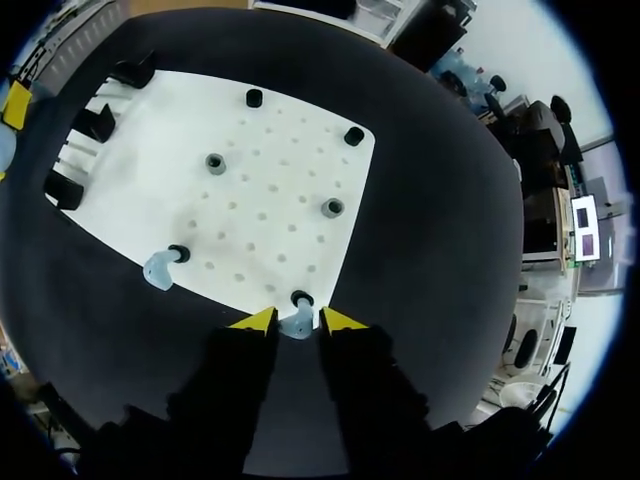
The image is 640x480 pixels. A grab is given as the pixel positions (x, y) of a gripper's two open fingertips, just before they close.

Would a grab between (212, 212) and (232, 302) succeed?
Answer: No

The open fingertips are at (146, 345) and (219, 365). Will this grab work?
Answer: No

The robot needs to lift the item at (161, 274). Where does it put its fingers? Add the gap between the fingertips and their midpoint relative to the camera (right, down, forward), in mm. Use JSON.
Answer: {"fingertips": [[148, 255], [201, 271]], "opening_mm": 38, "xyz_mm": [-80, 18, 108]}

